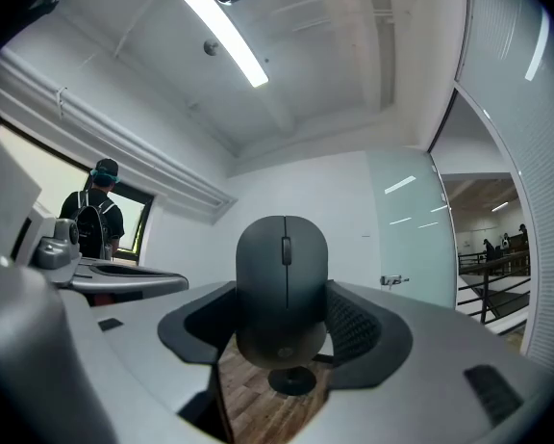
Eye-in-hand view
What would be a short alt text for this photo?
Gripper holding a computer mouse in a white room
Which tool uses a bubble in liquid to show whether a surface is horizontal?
A spirit level
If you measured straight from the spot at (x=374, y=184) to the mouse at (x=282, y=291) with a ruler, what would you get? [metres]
1.75 metres
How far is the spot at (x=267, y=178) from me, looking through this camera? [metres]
2.05 metres
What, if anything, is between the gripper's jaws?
A dark grey computer mouse is held between the jaws.
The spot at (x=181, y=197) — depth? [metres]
1.85 metres
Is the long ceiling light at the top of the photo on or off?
The ceiling light is on.
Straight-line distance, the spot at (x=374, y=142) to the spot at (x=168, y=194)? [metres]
2.80 metres
